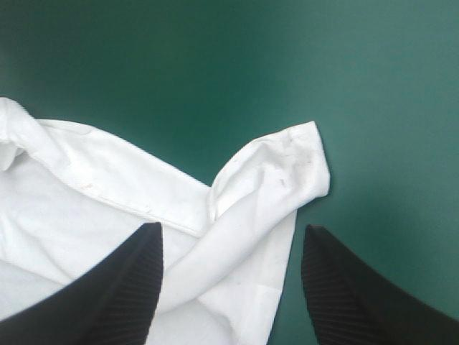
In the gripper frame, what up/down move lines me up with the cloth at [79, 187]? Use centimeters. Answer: down 8.5 centimetres
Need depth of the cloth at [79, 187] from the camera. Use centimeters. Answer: 36.2 centimetres
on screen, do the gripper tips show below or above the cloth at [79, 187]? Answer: below
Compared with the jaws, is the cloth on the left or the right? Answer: left
